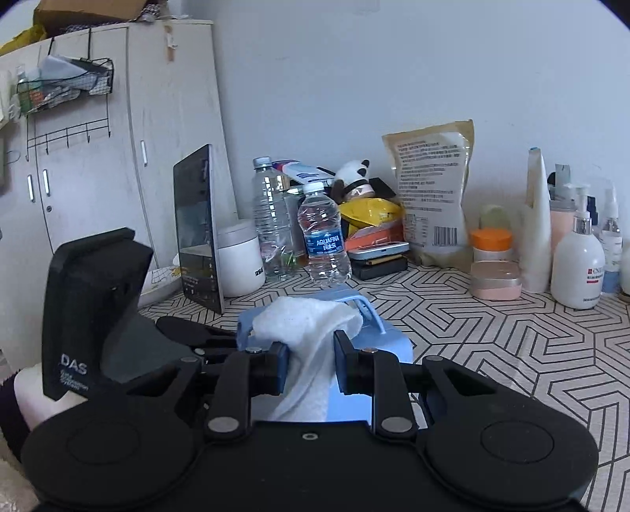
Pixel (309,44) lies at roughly 609 mm from the camera.
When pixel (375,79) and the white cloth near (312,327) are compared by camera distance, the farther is pixel (375,79).
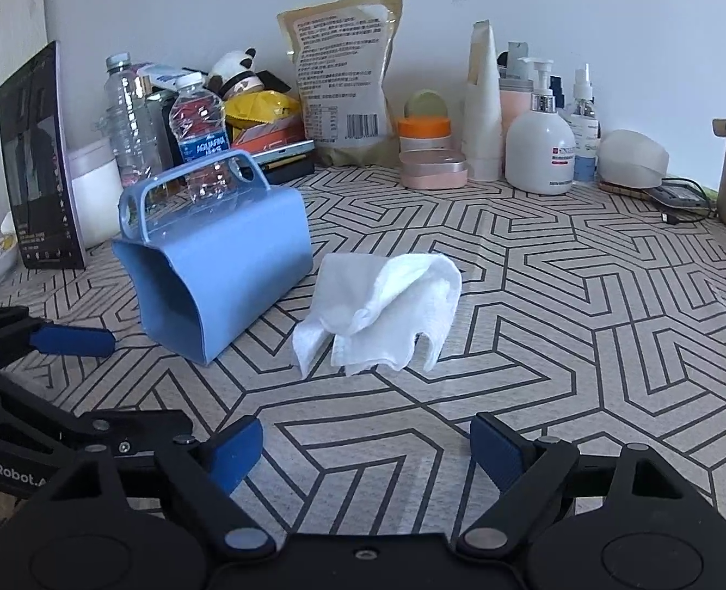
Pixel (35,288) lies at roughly 335 mm from the camera.
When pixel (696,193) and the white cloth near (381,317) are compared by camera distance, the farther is pixel (696,193).
